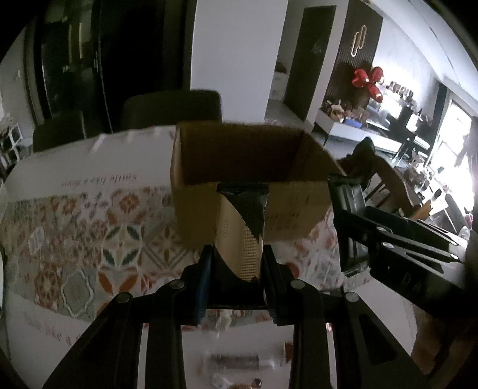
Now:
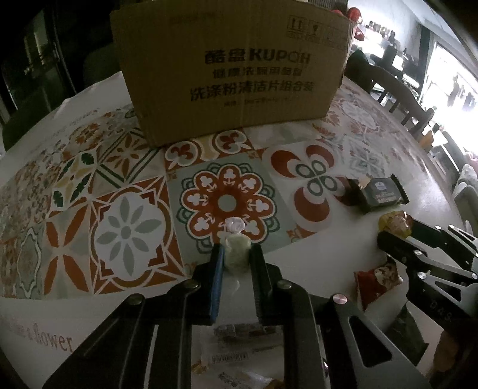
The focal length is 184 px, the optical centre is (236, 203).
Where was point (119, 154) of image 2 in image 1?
[160, 242]
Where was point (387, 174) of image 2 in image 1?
[339, 283]
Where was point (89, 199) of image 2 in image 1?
[139, 270]
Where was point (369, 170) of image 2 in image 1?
[324, 280]
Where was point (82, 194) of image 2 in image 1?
[133, 264]
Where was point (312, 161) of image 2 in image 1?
hidden
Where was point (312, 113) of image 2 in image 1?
[296, 235]
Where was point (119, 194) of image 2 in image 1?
[163, 274]
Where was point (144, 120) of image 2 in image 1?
[185, 238]
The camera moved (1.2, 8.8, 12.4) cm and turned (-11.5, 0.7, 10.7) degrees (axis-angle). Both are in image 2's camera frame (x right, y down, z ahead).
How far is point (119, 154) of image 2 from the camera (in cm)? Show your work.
Match in image 1: (160, 242)
Lens distortion: too large to triangulate
Estimated depth ≈ 17.7 cm
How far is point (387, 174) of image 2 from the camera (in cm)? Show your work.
Match in image 1: (339, 283)
Lens distortion: too large to triangulate
Estimated depth ≈ 17.4 cm
